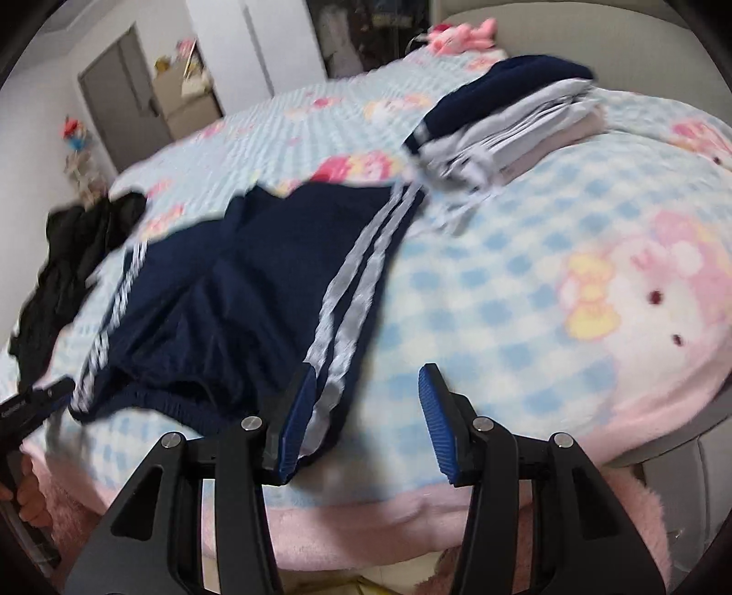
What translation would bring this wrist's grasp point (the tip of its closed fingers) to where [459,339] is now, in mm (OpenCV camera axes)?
(46, -16, 4)

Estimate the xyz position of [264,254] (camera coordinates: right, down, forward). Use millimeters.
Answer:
(-83, -36, 224)

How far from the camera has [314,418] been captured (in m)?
0.120

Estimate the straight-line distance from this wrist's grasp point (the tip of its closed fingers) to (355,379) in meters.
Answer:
0.009

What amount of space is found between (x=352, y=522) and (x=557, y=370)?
11.5 cm

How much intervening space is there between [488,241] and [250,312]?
0.548 feet

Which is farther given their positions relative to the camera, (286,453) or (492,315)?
(492,315)

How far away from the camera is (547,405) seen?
0.097 metres

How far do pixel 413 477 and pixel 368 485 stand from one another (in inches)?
0.81

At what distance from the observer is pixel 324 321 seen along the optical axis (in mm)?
159

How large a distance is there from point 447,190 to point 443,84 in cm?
41.2

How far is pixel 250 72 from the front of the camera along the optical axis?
1366mm

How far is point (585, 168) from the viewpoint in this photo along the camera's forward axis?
147mm

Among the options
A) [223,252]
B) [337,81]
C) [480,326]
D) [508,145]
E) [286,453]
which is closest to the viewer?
[286,453]

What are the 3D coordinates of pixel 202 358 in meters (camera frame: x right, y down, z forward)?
(-0.107, 0.040, 0.162)

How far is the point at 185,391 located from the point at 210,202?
335mm

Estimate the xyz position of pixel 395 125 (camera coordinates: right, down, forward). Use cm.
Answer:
(5.3, -29.7, 41.7)

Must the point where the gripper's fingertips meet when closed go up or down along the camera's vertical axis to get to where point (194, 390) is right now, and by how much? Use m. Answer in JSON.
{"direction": "down", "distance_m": 0.022}

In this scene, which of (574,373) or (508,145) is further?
(508,145)

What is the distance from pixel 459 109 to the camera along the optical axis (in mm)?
203

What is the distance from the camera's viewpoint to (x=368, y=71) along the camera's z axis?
1.537 m

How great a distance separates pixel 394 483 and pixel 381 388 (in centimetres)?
4.6

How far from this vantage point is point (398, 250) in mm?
183

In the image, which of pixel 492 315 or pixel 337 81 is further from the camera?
pixel 337 81

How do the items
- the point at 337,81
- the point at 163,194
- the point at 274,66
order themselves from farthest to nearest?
the point at 274,66
the point at 337,81
the point at 163,194

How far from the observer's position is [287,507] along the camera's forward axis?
0.105 meters

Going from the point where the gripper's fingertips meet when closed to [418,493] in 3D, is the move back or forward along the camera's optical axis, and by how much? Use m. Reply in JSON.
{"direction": "back", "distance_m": 0.032}
